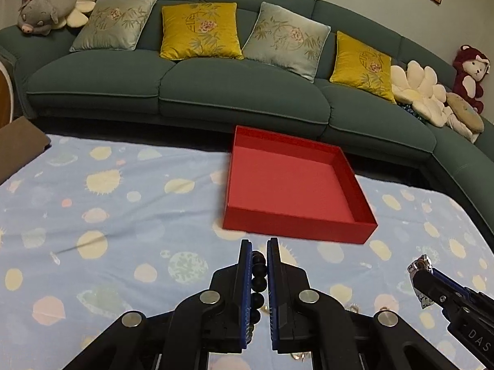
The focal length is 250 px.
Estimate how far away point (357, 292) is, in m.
0.321
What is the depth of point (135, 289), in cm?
25.3
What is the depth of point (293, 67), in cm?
122.2
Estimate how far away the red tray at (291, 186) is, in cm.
46.3
